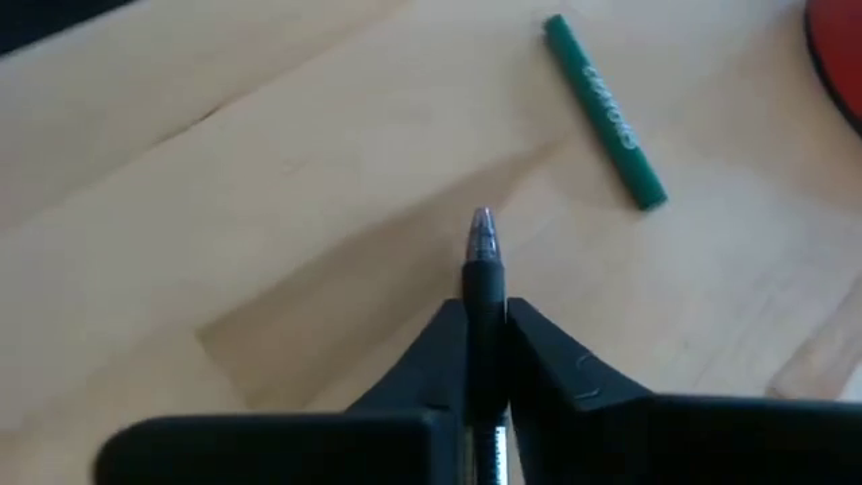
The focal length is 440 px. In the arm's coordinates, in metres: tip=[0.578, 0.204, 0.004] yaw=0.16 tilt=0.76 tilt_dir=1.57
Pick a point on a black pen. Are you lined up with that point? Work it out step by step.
Black pen: at (484, 275)
Spot straight below the gripper: (480, 320)
Offset right in the picture ~ -0.006 m
Offset up in the picture ~ 0.003 m
Picture right, in the arm's axes = (cos(yaw), sin(yaw)) = (cos(0.16), sin(0.16)) = (0.987, 0.159)
Picture up, in the arm's axes = (-sin(yaw), cos(yaw)) = (-0.159, 0.987)
Move = offset right * picture right + offset up * picture up = -0.006 * (0.987, 0.159) + 0.003 * (-0.159, 0.987) = (-0.006, 0.002) m
Goal = tip + move = (0.578, 0.204) + (-0.006, 0.002) = (0.572, 0.206) m
Distance to move = sqrt((-0.006)**2 + 0.002**2) = 0.006 m
Lined up (within 0.02 m)? 0.006 < 0.02, so yes
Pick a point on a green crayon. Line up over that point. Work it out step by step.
Green crayon: at (605, 111)
Spot straight below the gripper: (480, 320)
Offset right in the picture ~ 0.029 m
Offset up in the picture ~ 0.050 m
Picture right, in the arm's axes = (cos(yaw), sin(yaw)) = (cos(0.16), sin(0.16)) = (0.987, 0.159)
Picture up, in the arm's axes = (-sin(yaw), cos(yaw)) = (-0.159, 0.987)
Move = offset right * picture right + offset up * picture up = 0.029 * (0.987, 0.159) + 0.050 * (-0.159, 0.987) = (0.021, 0.054) m
Goal = tip + move = (0.578, 0.204) + (0.021, 0.054) = (0.599, 0.258) m
Distance to move = sqrt(0.021**2 + 0.054**2) = 0.058 m
Lined up to begin with (within 0.02 m)? 0.058 >= 0.02, so no
